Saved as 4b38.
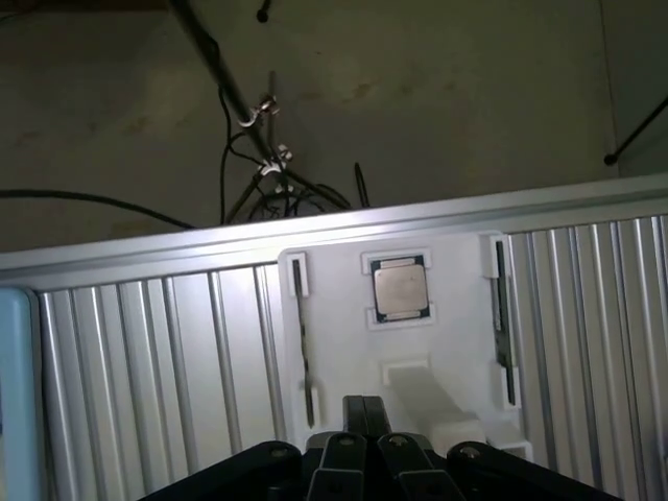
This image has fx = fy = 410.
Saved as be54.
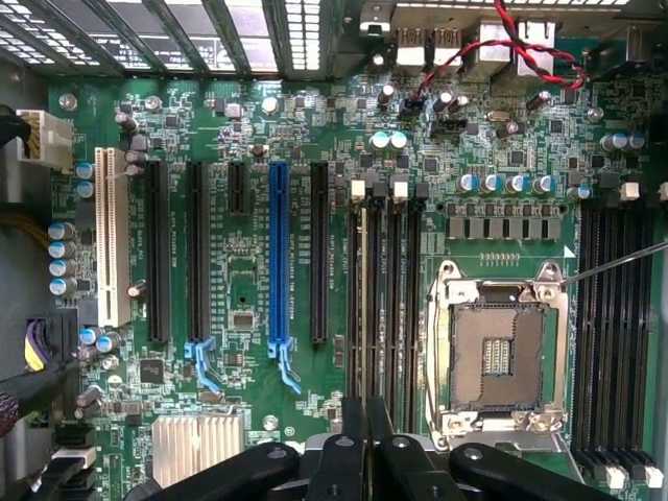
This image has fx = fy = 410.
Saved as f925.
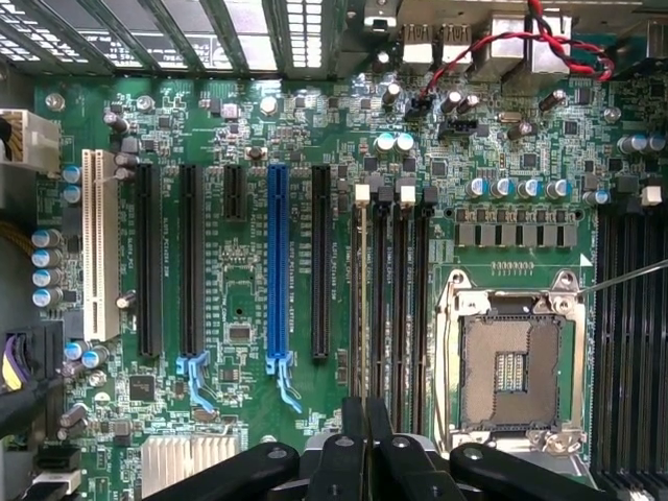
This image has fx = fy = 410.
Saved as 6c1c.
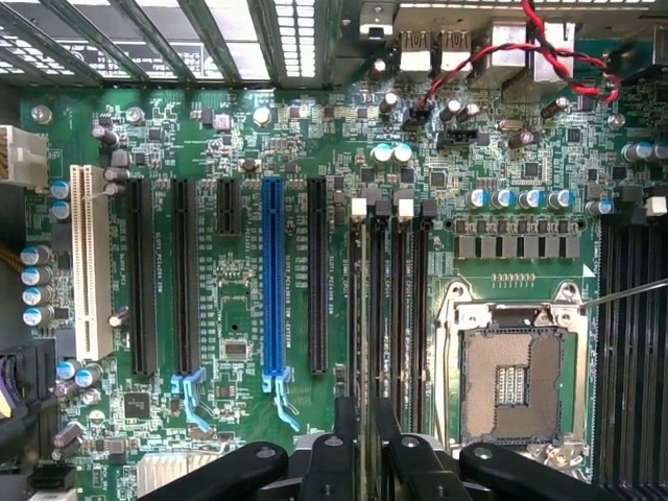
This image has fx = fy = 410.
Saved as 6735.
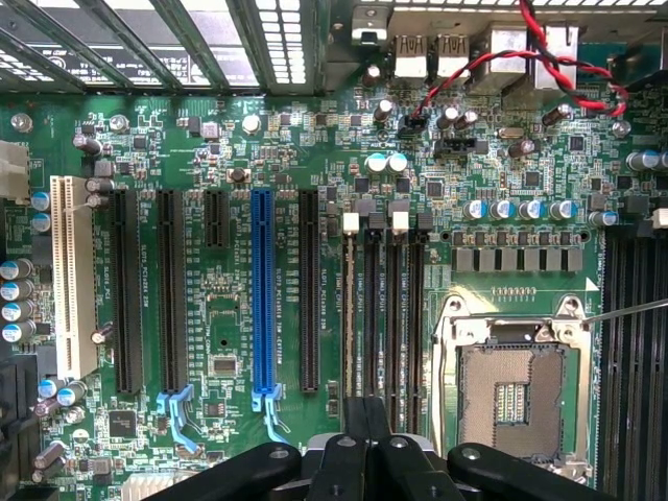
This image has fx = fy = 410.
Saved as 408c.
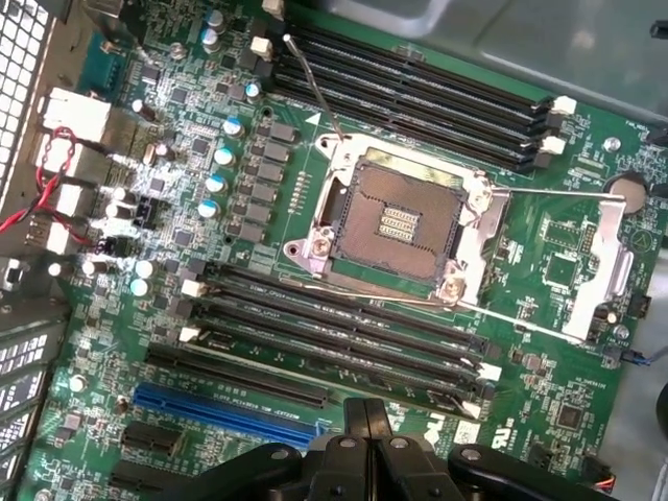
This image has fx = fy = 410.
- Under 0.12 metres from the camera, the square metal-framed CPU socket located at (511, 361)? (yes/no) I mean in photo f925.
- no
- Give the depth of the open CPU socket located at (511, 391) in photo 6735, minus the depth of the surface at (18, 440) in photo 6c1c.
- 0.053 metres
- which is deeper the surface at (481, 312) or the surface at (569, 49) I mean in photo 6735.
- the surface at (481, 312)
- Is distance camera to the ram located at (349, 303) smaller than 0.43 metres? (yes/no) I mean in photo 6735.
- yes
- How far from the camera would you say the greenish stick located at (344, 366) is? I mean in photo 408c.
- about 0.207 metres
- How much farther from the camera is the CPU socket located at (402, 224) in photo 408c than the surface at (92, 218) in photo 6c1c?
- 0.034 metres
